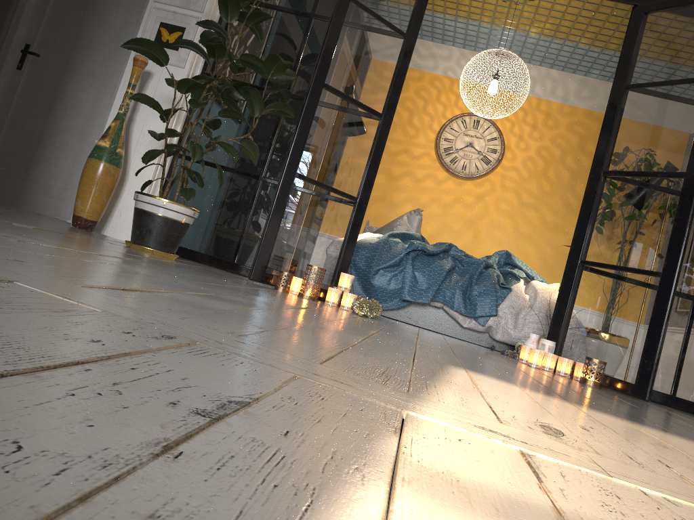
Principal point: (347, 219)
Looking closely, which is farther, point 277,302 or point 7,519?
point 277,302

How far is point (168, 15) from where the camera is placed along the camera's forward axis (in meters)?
3.96

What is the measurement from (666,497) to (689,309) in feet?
10.2

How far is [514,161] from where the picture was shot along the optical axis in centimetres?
635

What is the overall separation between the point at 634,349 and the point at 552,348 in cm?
42

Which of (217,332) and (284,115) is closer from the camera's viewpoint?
(217,332)

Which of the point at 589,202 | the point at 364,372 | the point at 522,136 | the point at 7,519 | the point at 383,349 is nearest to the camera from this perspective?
the point at 7,519

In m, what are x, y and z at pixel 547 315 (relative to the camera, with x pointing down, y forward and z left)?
(0.61, 3.80, -1.27)

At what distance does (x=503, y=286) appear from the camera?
4024mm

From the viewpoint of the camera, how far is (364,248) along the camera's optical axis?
420 centimetres

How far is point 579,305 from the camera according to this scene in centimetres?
346

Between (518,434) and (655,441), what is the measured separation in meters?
0.71

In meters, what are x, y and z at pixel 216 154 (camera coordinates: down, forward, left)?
(-0.42, 3.95, 0.86)

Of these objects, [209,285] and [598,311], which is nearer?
[209,285]

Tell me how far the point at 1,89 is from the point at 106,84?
31.8 inches

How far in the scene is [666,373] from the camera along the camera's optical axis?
11.2ft

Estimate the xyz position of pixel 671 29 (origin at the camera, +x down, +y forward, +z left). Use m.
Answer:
(-1.11, 3.52, -1.90)

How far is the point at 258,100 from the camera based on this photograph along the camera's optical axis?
11.5 feet

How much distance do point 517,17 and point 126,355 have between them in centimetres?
565

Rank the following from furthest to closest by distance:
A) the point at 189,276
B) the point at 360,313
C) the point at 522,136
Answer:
1. the point at 522,136
2. the point at 360,313
3. the point at 189,276

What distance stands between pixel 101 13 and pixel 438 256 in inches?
121

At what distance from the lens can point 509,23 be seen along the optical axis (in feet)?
18.9

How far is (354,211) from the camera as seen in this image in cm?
372
